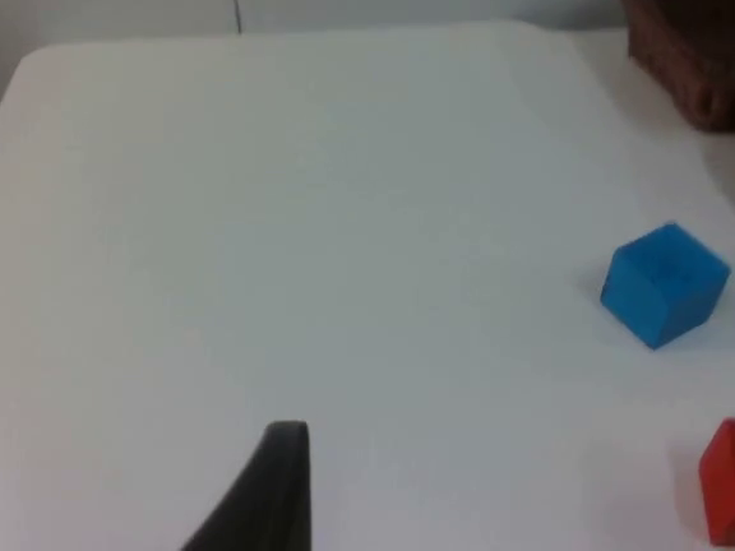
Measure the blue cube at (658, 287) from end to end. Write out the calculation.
Physical span ≈ 6.9 cm
Endpoints: (624, 325), (700, 242)
Span in pixels = √((700 − 624)² + (325 − 242)²) = 113 px
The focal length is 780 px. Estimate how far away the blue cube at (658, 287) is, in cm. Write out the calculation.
Distance from the camera = focal length × physical span / span in pixels = 780 × 6.9 / 113 = 47.6 cm
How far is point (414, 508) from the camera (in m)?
0.439
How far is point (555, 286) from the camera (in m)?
0.544
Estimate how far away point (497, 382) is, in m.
0.493
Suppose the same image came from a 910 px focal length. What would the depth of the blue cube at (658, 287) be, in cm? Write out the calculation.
Distance from the camera = focal length × physical span / span in pixels = 910 × 6.9 / 113 = 55.6 cm
